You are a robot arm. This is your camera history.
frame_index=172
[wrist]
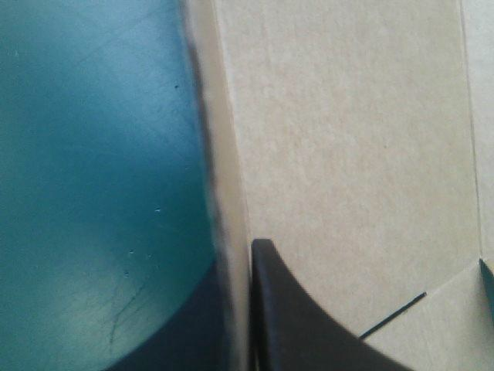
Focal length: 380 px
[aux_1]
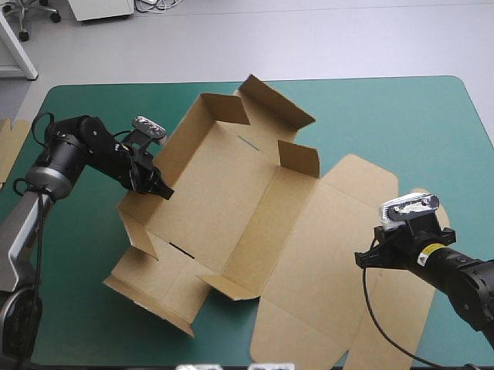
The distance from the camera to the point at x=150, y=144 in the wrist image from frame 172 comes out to 22.7 cm.
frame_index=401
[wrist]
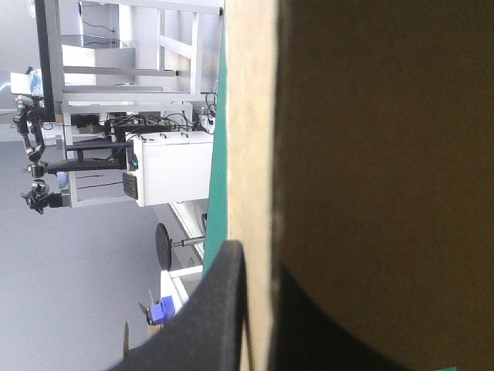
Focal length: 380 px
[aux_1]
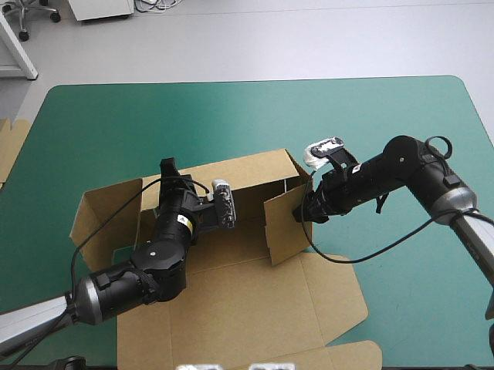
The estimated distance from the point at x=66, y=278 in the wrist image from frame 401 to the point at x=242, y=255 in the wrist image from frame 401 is 385.6 cm.
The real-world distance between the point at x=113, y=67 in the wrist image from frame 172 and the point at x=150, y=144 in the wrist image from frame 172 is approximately 4.9 cm.
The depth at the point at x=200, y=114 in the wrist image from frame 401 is 311.7 cm.
